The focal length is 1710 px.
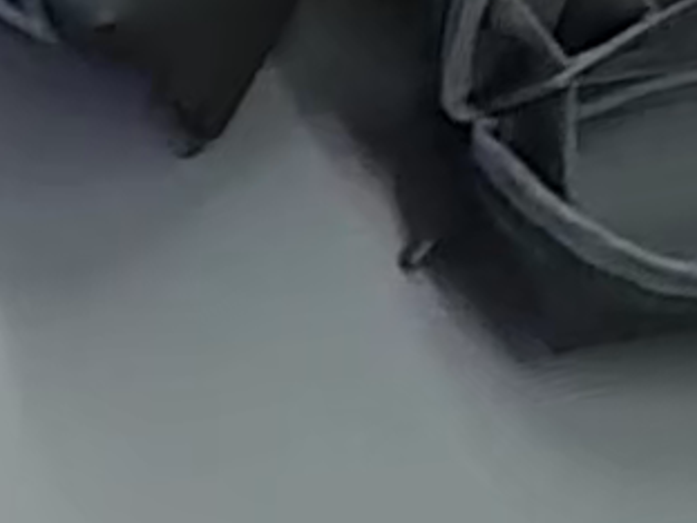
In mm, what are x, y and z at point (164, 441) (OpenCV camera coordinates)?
(-60, 58, 554)

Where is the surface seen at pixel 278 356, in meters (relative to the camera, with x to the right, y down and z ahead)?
(-0.023, 0.031, 0.551)

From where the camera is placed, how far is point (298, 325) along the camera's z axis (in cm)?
55.1

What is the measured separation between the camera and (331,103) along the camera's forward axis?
603 mm

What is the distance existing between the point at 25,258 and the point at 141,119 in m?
0.077

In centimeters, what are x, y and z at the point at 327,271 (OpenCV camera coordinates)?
(-0.7, 0.3, 54.8)

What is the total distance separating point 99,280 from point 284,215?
0.063 m

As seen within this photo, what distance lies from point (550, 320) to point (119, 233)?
14.5 cm

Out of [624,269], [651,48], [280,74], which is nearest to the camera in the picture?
[624,269]

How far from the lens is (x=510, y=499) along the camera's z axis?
1.810 ft

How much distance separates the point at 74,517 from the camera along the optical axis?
55.6 centimetres

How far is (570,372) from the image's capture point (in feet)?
1.764

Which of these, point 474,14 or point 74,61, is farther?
point 74,61

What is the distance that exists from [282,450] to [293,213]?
0.077 metres

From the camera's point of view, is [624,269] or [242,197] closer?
[624,269]

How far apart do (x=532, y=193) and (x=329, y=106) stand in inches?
5.38

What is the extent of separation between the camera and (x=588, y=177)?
531 millimetres

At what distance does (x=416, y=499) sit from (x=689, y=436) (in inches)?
3.54

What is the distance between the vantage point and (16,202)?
0.564 meters

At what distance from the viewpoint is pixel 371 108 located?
60.3 centimetres

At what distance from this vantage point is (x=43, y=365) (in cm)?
54.8

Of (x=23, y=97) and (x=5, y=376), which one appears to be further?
(x=23, y=97)

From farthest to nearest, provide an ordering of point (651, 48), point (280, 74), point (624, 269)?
1. point (280, 74)
2. point (651, 48)
3. point (624, 269)
